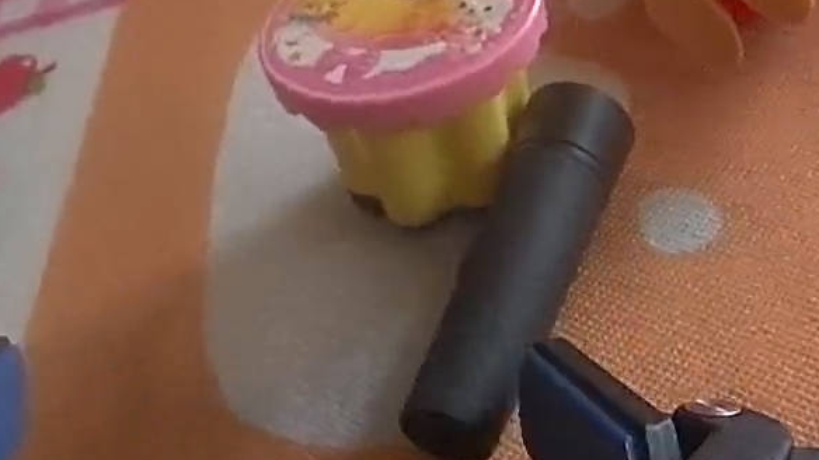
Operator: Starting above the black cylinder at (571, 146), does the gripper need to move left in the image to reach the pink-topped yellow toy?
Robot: yes
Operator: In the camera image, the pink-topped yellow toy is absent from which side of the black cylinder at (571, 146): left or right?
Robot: right
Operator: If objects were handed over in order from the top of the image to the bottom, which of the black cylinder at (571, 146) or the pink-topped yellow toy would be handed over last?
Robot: the black cylinder
